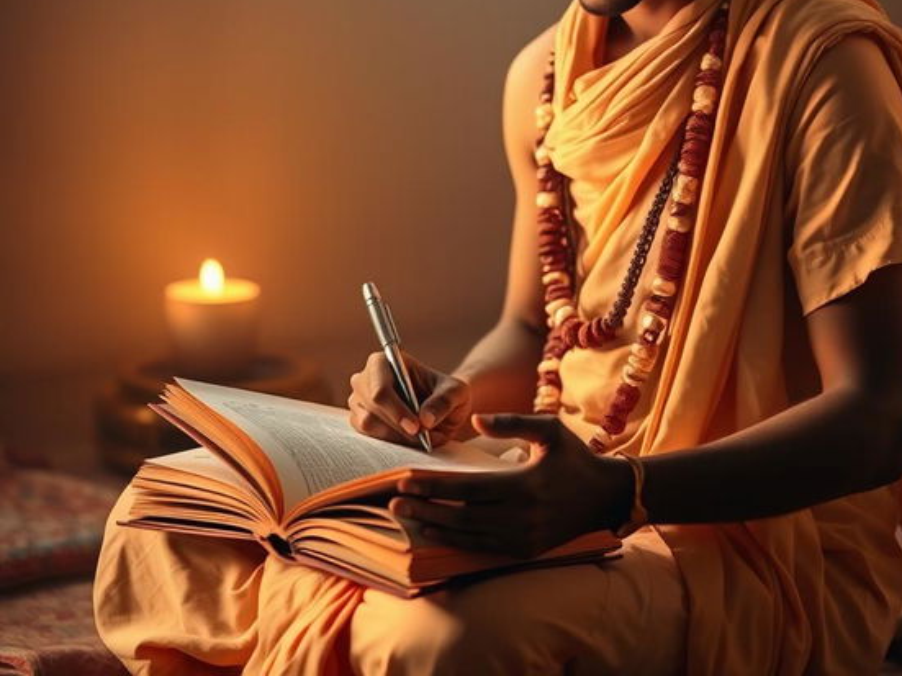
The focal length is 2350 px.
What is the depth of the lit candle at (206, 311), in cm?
285.4
